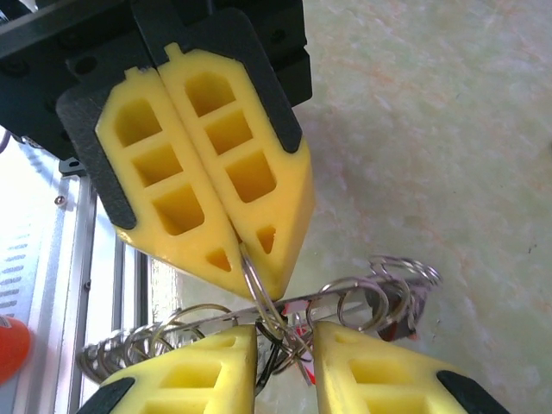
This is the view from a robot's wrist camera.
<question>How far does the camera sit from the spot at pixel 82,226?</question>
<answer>Estimated at 32.2 centimeters.</answer>
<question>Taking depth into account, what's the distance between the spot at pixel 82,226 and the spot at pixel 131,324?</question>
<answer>11.4 centimeters</answer>
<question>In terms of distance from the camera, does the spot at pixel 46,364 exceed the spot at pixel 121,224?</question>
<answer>Yes</answer>
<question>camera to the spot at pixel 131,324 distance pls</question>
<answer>Maybe 27.6 centimeters.</answer>
